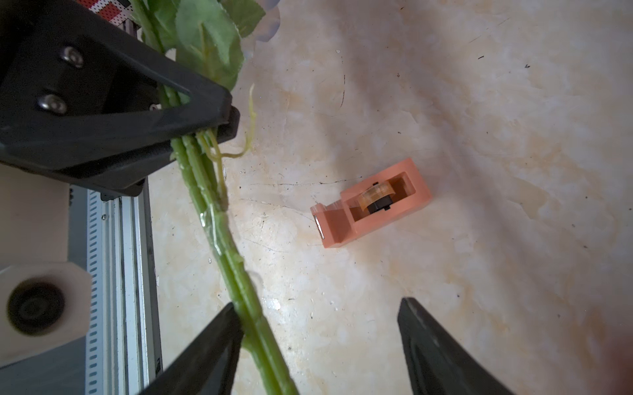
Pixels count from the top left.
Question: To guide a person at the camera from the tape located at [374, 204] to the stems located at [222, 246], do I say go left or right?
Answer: Left

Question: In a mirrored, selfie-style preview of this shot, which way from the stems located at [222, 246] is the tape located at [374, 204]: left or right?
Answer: Left

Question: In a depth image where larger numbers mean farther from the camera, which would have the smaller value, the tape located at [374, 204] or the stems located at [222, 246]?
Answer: The stems

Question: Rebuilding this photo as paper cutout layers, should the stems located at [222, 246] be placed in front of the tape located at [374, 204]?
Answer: Yes

